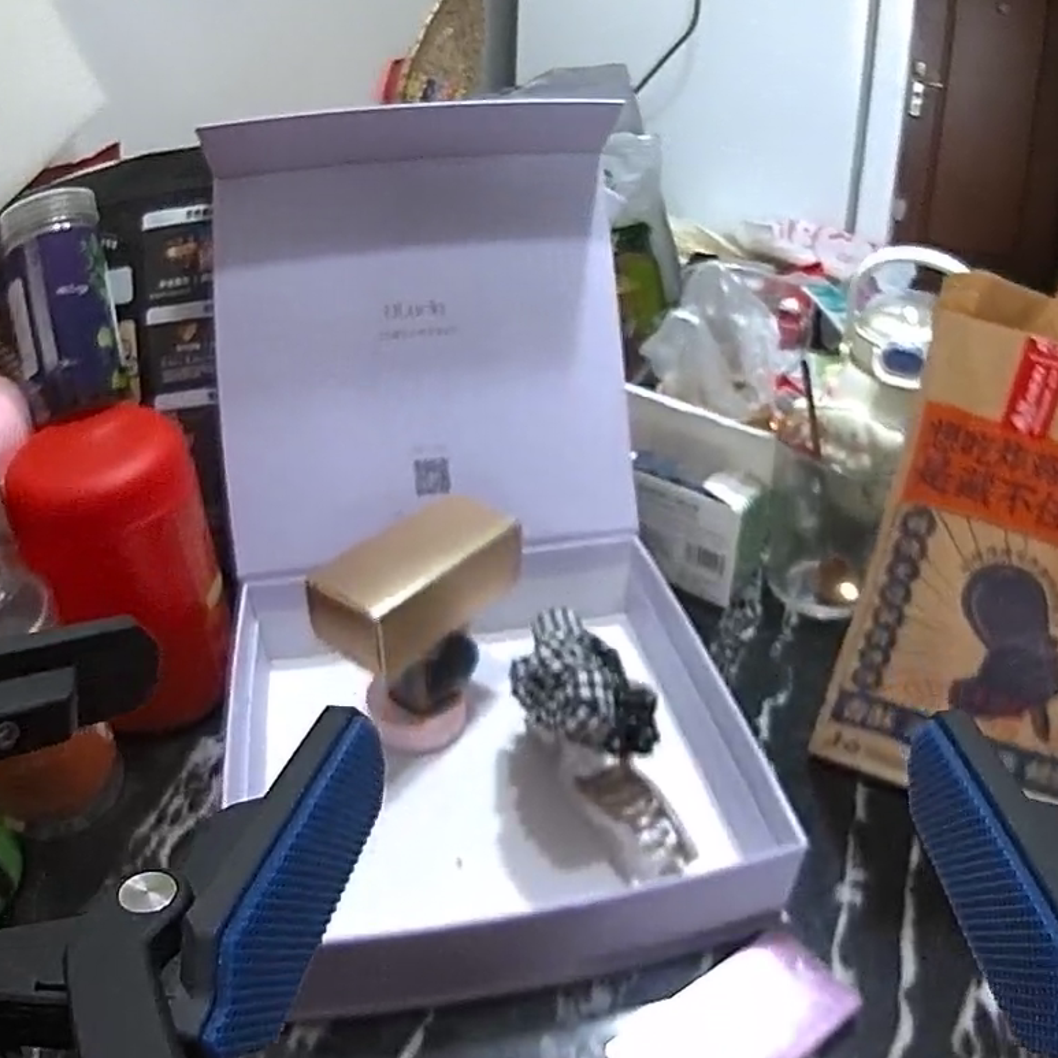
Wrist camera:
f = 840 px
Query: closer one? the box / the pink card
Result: The pink card
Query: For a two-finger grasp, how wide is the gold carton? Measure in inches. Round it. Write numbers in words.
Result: Two inches
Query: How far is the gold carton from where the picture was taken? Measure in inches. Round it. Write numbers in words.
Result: Fourteen inches
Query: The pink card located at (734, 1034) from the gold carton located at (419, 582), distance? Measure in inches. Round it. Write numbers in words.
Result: Nine inches
